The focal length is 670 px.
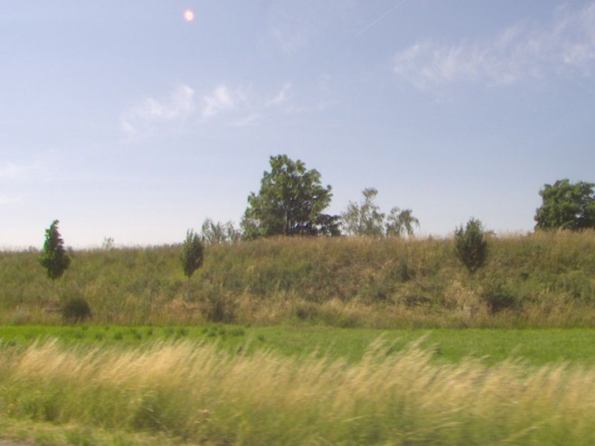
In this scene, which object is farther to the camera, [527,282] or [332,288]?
[332,288]

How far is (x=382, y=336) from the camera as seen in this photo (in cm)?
3308

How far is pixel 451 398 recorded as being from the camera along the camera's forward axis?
7293 mm

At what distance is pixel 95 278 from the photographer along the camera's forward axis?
49.5 meters

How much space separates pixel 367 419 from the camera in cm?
755

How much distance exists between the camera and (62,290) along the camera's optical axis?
159 feet

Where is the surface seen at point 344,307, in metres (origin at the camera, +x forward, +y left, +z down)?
(38.69, -2.81, 4.73)

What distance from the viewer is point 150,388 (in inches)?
370

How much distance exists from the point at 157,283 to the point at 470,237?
21679mm

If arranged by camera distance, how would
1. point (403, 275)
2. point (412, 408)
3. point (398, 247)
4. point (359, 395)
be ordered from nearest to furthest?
point (412, 408), point (359, 395), point (403, 275), point (398, 247)

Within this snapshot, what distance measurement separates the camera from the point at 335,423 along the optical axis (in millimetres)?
7844

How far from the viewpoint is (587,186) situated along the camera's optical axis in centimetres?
6081

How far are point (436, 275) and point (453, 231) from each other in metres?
4.24

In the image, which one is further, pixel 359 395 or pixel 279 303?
pixel 279 303

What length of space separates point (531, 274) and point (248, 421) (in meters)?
36.6

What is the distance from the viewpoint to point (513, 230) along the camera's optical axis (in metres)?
45.8

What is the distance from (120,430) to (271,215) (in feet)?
174

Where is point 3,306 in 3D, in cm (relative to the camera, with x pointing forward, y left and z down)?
(4806, 2088, 575)

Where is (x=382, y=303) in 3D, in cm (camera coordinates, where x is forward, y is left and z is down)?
(4114, -533, 479)

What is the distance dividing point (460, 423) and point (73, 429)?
493 cm

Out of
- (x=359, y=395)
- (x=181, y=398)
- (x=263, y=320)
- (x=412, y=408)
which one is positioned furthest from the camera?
(x=263, y=320)

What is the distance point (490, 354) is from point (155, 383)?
608 inches

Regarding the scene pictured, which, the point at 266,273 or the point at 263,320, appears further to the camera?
the point at 266,273
